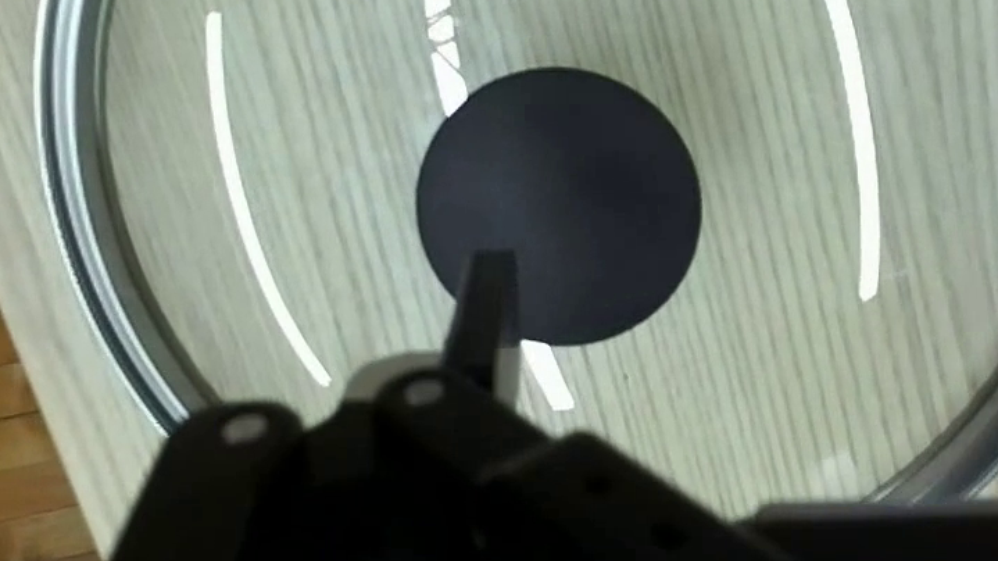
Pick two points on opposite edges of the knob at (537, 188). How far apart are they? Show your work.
True size ≈ 5.8 cm
Endpoints: (440, 125), (682, 282)
Size in pixels = sqrt((682 - 440)^2 + (282 - 125)^2) = 288 px
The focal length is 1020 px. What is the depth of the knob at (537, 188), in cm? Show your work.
Depth = focal length * true size / size in pixels = 1020 * 5.8 / 288 = 20.5 cm
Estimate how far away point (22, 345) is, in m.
0.290
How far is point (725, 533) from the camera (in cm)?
8.5
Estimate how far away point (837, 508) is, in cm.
10.0
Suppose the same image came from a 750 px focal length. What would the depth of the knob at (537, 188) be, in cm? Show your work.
Depth = focal length * true size / size in pixels = 750 * 5.8 / 288 = 15.1 cm
